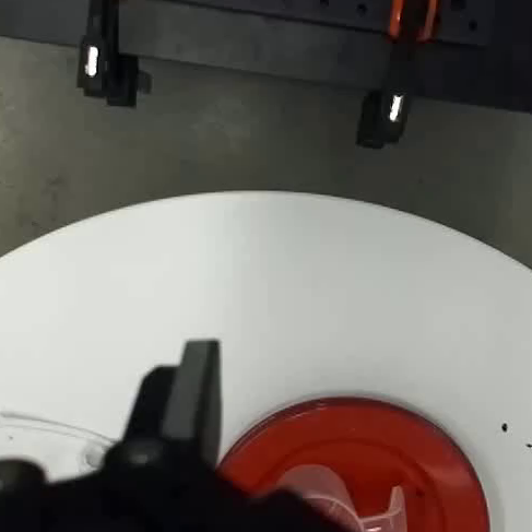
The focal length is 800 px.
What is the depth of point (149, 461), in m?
0.112
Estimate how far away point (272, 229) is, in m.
0.700
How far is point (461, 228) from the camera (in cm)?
150.3
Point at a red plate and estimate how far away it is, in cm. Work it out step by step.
Location: (359, 436)
Opposite edges: (262, 421), (488, 523)
Span in pixels = √((488 - 262)² + (523 - 421)²) = 248 px
True span ≈ 22.0 cm
Depth = focal length × true span / span in pixels = 800 × 22.0 / 248 = 71.0 cm
